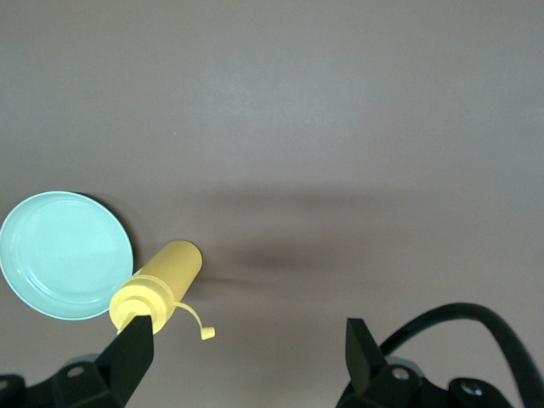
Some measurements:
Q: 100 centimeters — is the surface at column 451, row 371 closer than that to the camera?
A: Yes
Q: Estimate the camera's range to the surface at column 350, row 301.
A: About 51.4 centimeters
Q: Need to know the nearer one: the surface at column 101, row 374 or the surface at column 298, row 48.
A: The surface at column 101, row 374
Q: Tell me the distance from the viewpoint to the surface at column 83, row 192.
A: About 48.7 centimeters
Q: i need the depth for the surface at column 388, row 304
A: About 51.4 centimeters
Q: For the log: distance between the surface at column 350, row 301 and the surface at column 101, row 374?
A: About 45.0 centimeters
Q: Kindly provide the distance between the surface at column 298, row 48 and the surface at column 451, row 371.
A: About 56.0 centimeters
